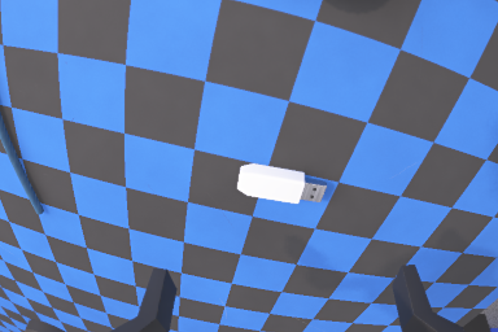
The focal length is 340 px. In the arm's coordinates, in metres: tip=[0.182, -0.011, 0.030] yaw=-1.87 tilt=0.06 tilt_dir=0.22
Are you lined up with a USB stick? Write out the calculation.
USB stick: at (279, 184)
Going straight down, the gripper lands at: (286, 189)
Offset right in the image ≈ -0.003 m
Offset up in the image ≈ 0.003 m
Image right, in the arm's axes = (cos(yaw), sin(yaw)) = (cos(-1.87), sin(-1.87)) = (-0.295, -0.956)
Image up, in the arm's axes = (-sin(yaw), cos(yaw)) = (0.956, -0.295)
Move = offset right × image right + offset up × image up = -0.003 × (-0.295, -0.956) + 0.003 × (0.956, -0.295) = (0.004, 0.002) m
New position = tip + move = (0.182, -0.011) + (0.004, 0.002) = (0.186, -0.009) m
Length of the move = √(0.004² + 0.002²) = 0.004 m
Lined up (within 0.02 m)? 0.004 < 0.02, so yes
